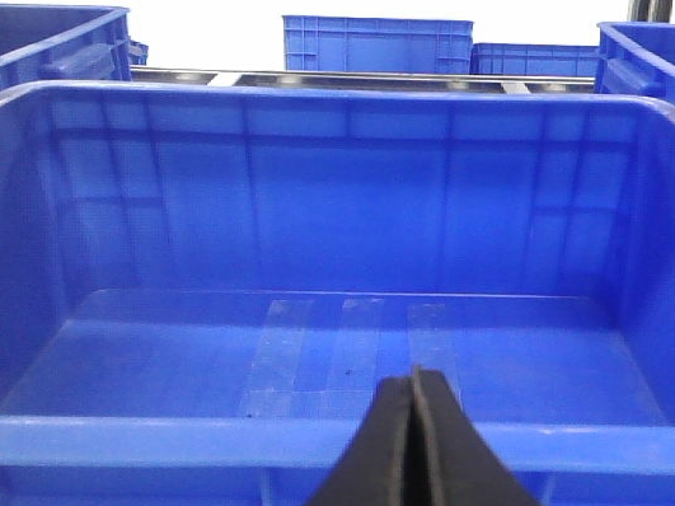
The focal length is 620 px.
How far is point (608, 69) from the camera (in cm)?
59.8
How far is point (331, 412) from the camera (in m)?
0.358
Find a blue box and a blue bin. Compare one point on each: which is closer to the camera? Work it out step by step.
Blue box: at (46, 42), depth ≈ 48.8 cm
Blue bin: at (320, 42), depth ≈ 103.9 cm
Comparison: 48.8 < 103.9
Closer to the camera: blue box
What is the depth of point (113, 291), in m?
0.458
